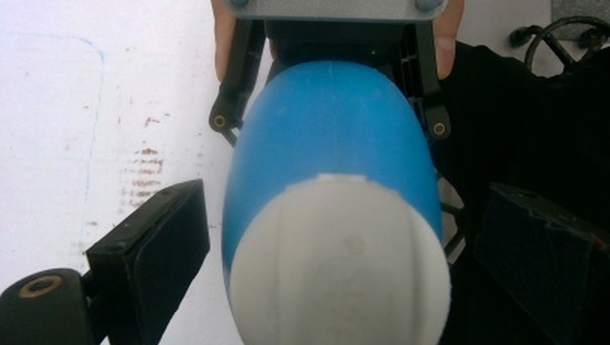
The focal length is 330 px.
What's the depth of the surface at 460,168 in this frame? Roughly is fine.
18 inches
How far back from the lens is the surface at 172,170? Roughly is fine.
14 inches
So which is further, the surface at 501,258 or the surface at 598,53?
The surface at 598,53
